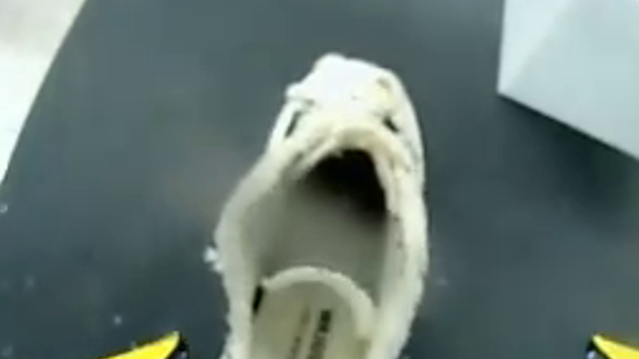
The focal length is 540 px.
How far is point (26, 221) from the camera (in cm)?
26.0
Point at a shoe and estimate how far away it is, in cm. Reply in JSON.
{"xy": [322, 130], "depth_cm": 26.5}
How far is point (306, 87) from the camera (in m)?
0.318
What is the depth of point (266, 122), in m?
0.351
